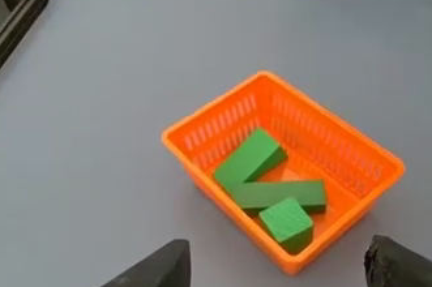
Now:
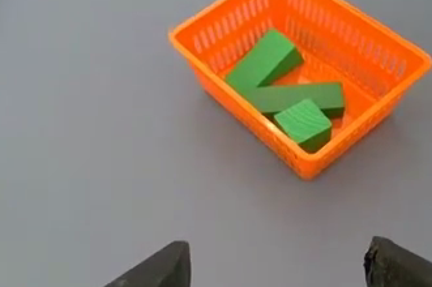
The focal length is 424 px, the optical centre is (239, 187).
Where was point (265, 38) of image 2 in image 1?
[252, 136]
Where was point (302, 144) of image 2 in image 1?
[284, 242]
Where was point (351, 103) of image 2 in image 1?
[333, 200]
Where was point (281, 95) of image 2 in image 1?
[266, 192]
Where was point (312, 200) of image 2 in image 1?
out of view
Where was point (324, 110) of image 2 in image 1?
[306, 207]
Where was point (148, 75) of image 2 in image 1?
[140, 166]
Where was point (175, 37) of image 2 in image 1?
[167, 136]
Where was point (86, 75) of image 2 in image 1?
[81, 164]
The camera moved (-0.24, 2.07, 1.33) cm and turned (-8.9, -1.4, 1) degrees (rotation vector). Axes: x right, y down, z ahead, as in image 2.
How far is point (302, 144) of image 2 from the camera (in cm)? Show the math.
Same point in image 1: (284, 242)
Lens distortion: small
Without the rotation = (284, 242) rotated by (8.9, 1.4, -1) degrees = (295, 175)
Parallax in y = 175 - 144 = 31 px
Pixels from centre = 175 - 187 = -12 px
Depth = (focal length × move down - pixels from centre × move ahead) / parallax = (424 × 2.07 - (-12) × 1.33) / 31 = (877.68 - (-15.96)) / 31 = 893.64 / 31 = 28.8 cm
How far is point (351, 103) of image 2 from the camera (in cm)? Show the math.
Same point in image 1: (333, 200)
Lens distortion: small
Without the rotation = (333, 200) rotated by (8.9, 1.4, -1) degrees = (344, 132)
Parallax in y = 132 - 103 = 29 px
Pixels from centre = 132 - 187 = -55 px
Depth = (focal length × move down - pixels from centre × move ahead) / parallax = (424 × 2.07 - (-55) × 1.33) / 29 = (877.68 - (-73.15)) / 29 = 950.83 / 29 = 32.8 cm
